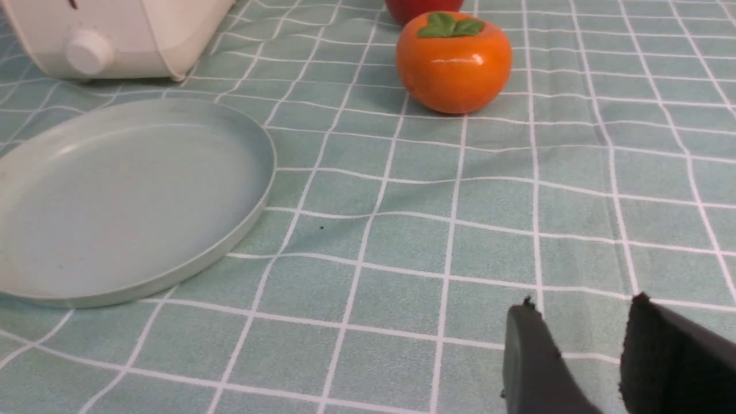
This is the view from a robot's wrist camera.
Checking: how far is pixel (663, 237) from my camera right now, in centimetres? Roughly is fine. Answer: Somewhere near 29 centimetres.
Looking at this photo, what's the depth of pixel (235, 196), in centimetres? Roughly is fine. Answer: It's about 33 centimetres away.
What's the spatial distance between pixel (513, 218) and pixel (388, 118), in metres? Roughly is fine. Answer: The distance is about 0.14 metres.
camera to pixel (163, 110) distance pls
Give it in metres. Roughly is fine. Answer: Somewhere near 0.39 metres.
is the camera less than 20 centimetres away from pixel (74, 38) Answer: no
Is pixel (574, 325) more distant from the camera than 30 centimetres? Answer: no
